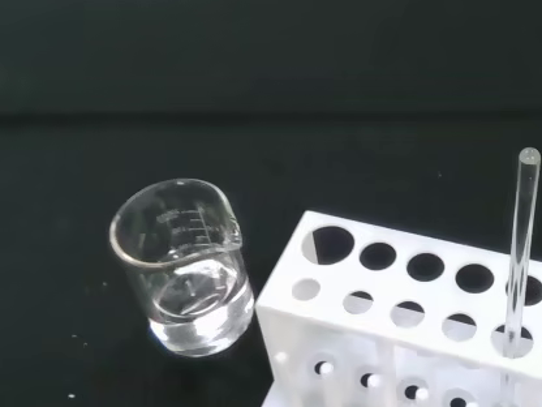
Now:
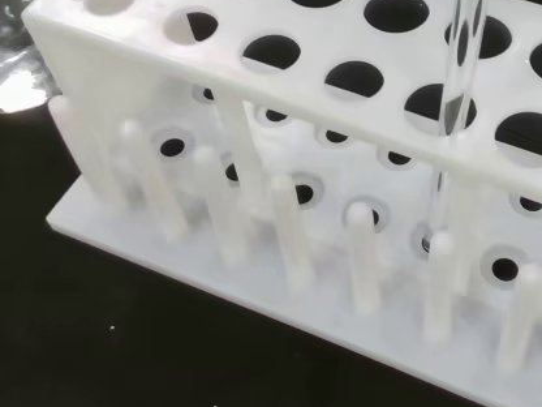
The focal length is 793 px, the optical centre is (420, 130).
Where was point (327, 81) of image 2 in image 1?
[443, 329]
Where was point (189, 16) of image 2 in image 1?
[354, 295]
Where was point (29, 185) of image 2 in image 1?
[233, 405]
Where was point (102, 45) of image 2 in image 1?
[307, 319]
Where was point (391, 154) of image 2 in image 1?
hidden
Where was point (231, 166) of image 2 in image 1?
[363, 377]
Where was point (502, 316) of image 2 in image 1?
out of view
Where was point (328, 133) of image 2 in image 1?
hidden
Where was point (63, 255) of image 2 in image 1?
out of view
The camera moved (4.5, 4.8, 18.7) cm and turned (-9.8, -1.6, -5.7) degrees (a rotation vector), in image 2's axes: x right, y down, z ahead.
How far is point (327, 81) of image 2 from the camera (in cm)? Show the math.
Match in image 1: (443, 329)
Lens distortion: small
Corrected for the turn = (443, 329) rotated by (9.8, 1.6, 5.7) degrees = (452, 192)
Parallax in x = 452 − 327 = 125 px
Pixels from centre = 452 − 420 = 32 px
Depth = (focal length × move right − pixels from centre × move ahead) ÷ parallax = (793 × 4.5 − 32 × 18.7) ÷ 125 = (3568.5 − 598.4) ÷ 125 = 2970.1 ÷ 125 = 23.8 cm
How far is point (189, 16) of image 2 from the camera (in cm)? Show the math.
Match in image 1: (354, 295)
Lens distortion: small
Corrected for the turn = (354, 295) rotated by (9.8, 1.6, 5.7) degrees = (368, 151)
Parallax in x = 368 − 189 = 179 px
Pixels from centre = 368 − 420 = -52 px
Depth = (focal length × move right − pixels from centre × move ahead) ÷ parallax = (793 × 4.5 − (-52) × 18.7) ÷ 179 = (3568.5 − (-972.4)) ÷ 179 = 4540.9 ÷ 179 = 25.4 cm
